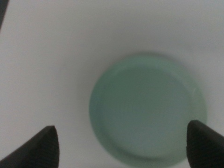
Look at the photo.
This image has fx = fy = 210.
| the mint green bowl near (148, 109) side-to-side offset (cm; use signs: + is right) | 4.8 |
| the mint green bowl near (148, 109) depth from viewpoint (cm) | 35.3 |
